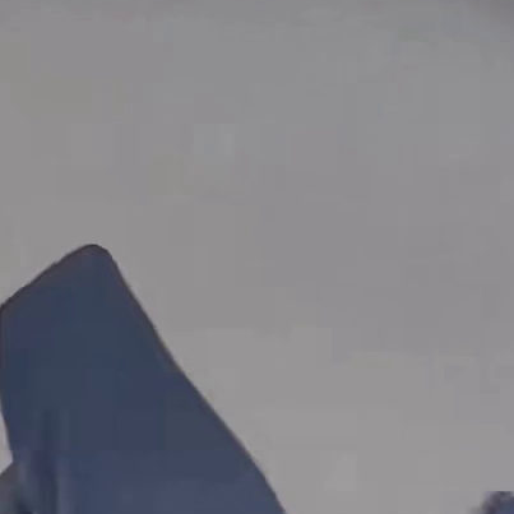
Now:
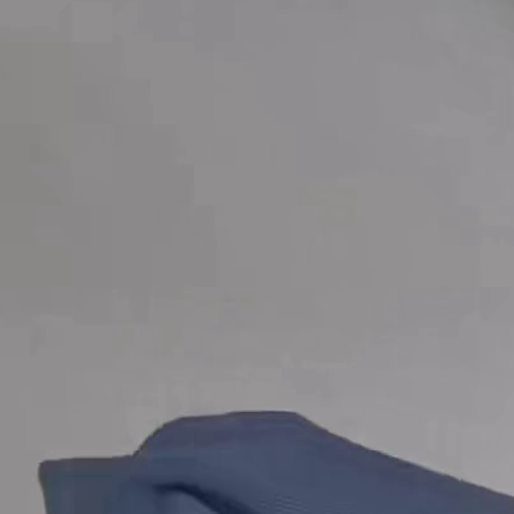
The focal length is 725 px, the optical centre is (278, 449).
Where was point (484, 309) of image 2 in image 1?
[178, 298]
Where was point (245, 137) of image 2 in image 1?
out of view
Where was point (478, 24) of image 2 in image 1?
[261, 3]
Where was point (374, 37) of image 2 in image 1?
[105, 68]
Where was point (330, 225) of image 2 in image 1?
out of view
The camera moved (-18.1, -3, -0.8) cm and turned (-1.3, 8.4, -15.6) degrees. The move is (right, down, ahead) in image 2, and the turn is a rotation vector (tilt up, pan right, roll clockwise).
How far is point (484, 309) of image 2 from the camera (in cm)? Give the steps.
Match in image 1: (178, 298)
Lens distortion: too large to triangulate
Estimated depth ≈ 35.2 cm
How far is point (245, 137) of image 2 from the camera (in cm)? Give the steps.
Match in image 1: out of view, so can't triangulate
Estimated depth ≈ 32.2 cm
